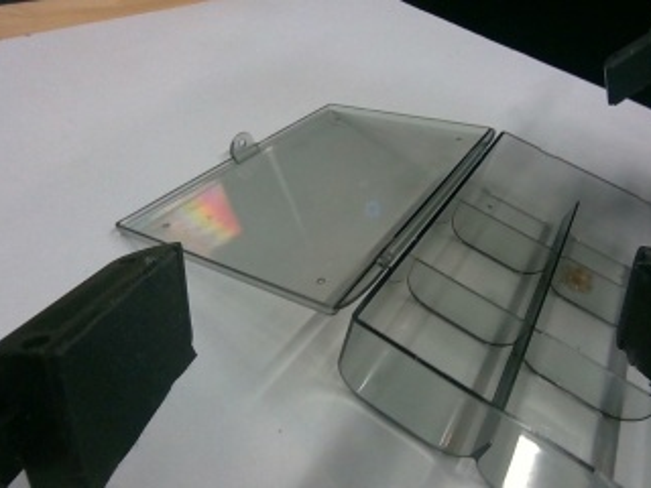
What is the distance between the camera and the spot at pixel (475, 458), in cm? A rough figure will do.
16 centimeters

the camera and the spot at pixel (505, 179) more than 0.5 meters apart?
no

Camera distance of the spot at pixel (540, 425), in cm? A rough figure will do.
18 centimeters

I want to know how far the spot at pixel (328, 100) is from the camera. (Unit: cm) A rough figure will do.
34 centimeters

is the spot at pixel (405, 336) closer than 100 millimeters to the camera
no

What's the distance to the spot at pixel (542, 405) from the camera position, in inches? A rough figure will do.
7 inches

